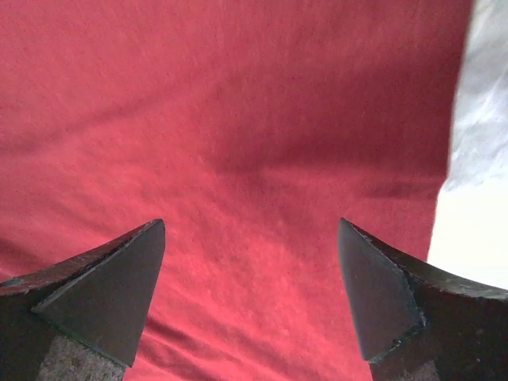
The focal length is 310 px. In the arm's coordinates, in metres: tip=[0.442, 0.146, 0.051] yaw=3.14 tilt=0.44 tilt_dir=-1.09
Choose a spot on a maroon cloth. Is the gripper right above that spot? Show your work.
Maroon cloth: pixel (248, 122)
Spot straight below the gripper: (265, 192)
Offset right in the image ≈ -0.009 m
Offset up in the image ≈ 0.041 m
Image right, in the arm's axes = (cos(yaw), sin(yaw)) = (cos(3.14), sin(3.14)) = (-1.000, 0.002)
Image up, in the arm's axes = (-sin(yaw), cos(yaw)) = (-0.002, -1.000)
Move = offset right × image right + offset up × image up = -0.009 × (-1.000, 0.002) + 0.041 × (-0.002, -1.000) = (0.009, -0.041) m
Goal = tip + move = (0.442, 0.146) + (0.009, -0.041) = (0.451, 0.105) m
Length of the move = √(0.009² + (-0.041)²) = 0.042 m
Lined up (within 0.02 m)? 0.042 ≥ 0.02, so no
